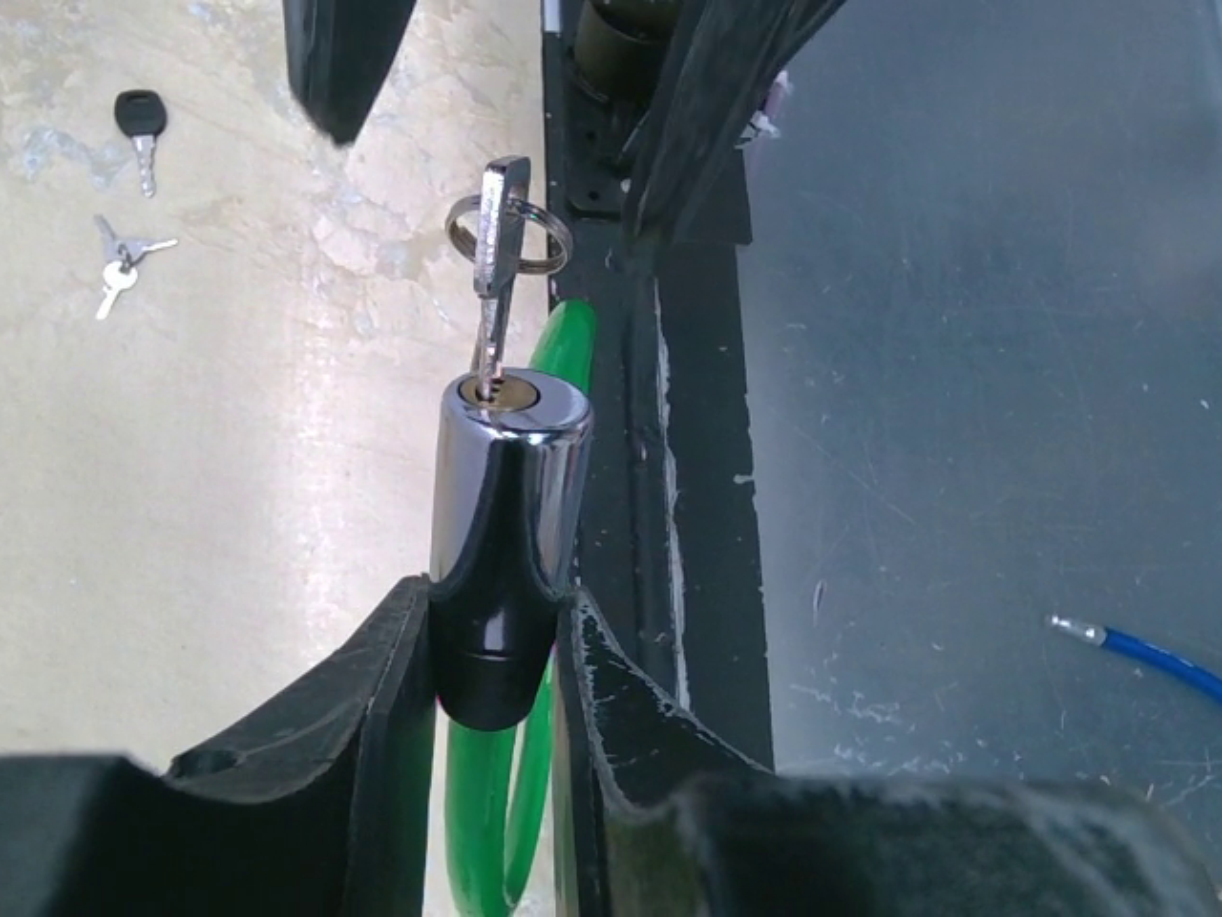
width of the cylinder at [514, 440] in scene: 2 cm.
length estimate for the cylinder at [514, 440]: 5 cm.
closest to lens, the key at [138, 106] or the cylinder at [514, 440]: The cylinder.
